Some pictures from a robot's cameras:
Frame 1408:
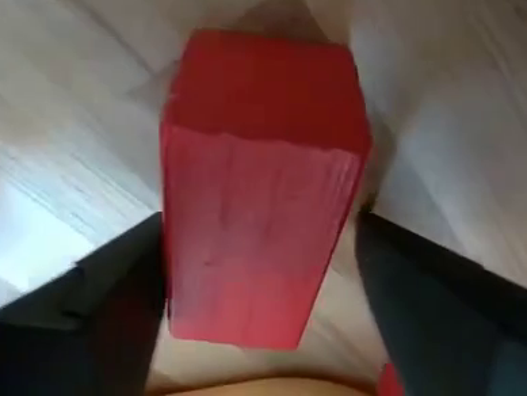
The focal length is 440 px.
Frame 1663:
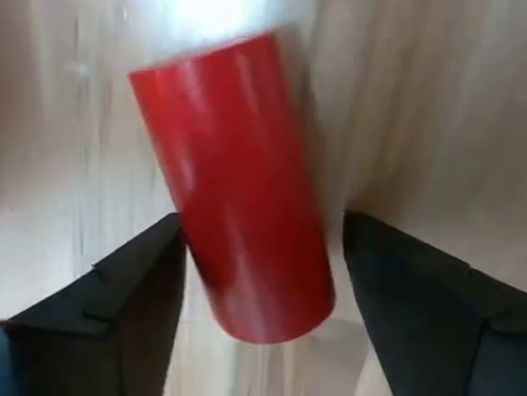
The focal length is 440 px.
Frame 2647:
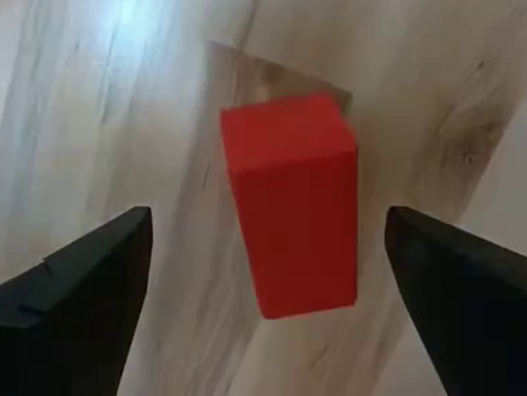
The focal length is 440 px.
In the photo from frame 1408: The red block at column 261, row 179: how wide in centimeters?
Probably around 3.2 cm.
